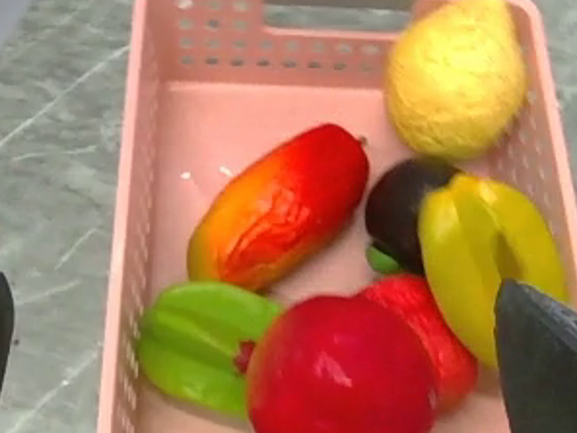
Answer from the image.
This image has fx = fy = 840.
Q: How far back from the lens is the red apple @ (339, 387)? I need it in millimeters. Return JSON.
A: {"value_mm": 312}
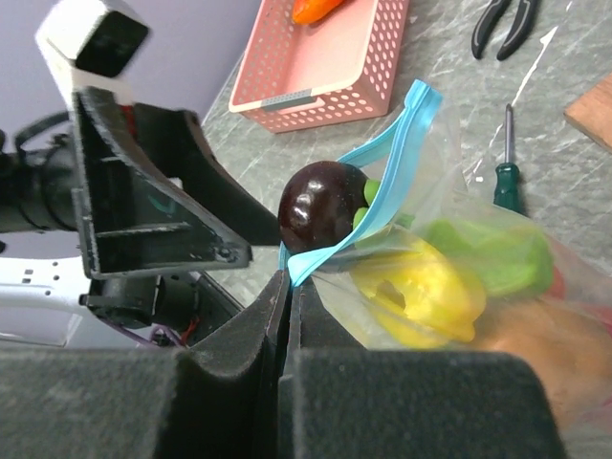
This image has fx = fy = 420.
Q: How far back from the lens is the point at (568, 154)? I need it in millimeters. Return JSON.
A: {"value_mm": 364}
